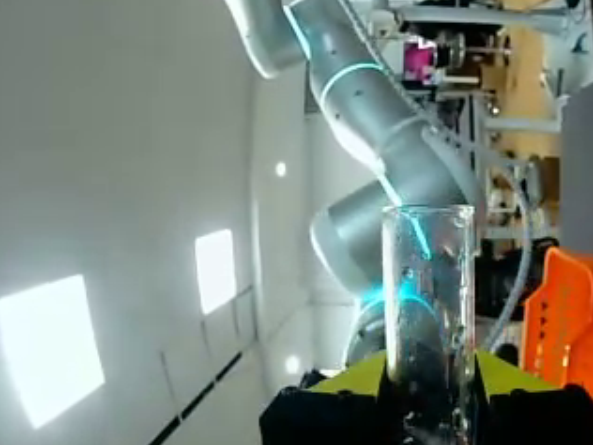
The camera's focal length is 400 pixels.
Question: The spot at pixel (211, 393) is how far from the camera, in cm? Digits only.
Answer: 305.8

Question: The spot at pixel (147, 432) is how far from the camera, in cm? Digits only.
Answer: 220.6

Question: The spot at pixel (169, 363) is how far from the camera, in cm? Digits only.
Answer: 260.4

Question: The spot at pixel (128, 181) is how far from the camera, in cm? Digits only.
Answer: 231.6

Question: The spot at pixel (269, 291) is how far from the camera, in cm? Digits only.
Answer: 427.5

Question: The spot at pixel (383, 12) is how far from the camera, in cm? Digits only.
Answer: 186.5

